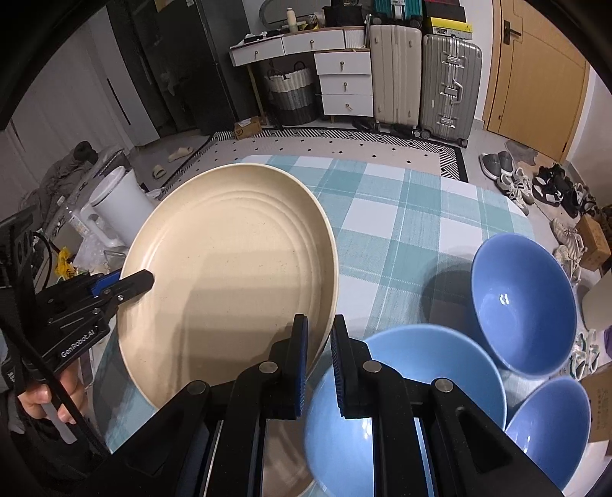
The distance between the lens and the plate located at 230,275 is 16.5 centimeters.
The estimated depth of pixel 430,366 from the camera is 20.4 centimeters.
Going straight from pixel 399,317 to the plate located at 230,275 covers 22.3 centimeters.
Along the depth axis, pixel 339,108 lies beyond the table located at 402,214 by 112.4 centimeters.
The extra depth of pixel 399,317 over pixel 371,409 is 22.7 centimeters.
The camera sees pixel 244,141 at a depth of 171.8 centimeters.
